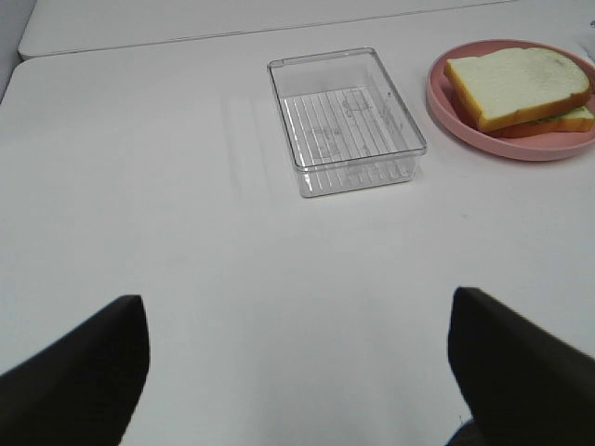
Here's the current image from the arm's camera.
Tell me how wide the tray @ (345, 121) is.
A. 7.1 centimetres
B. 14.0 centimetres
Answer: B. 14.0 centimetres
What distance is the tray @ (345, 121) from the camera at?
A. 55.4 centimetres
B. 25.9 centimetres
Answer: A. 55.4 centimetres
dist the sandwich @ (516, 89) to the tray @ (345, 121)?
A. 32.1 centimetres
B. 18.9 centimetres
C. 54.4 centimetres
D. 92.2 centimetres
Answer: B. 18.9 centimetres
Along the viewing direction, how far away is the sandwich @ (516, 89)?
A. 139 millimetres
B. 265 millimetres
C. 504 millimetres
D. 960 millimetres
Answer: C. 504 millimetres
